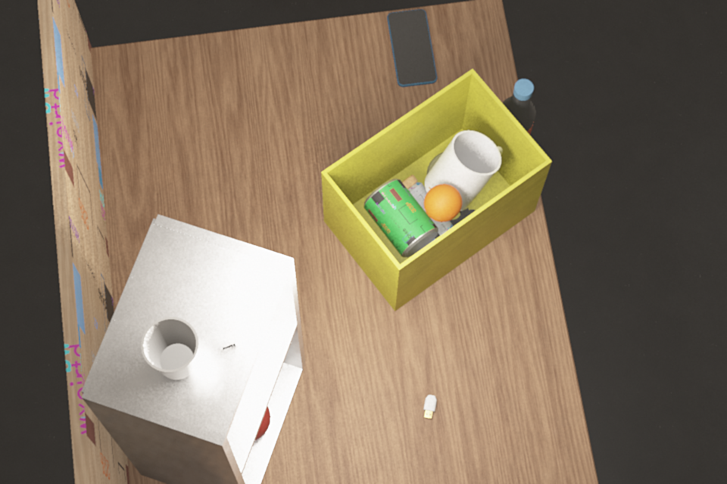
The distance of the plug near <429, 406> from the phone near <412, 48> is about 0.6 m.
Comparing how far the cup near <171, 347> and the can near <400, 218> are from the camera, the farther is the can.
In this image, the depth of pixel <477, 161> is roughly 2.4 m.
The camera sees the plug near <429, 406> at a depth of 2.3 m.
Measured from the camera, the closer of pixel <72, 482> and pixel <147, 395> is pixel <147, 395>.
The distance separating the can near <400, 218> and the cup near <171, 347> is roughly 0.6 m.
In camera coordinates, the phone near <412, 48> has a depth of 2.5 m.
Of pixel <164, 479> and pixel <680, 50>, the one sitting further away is pixel <680, 50>.
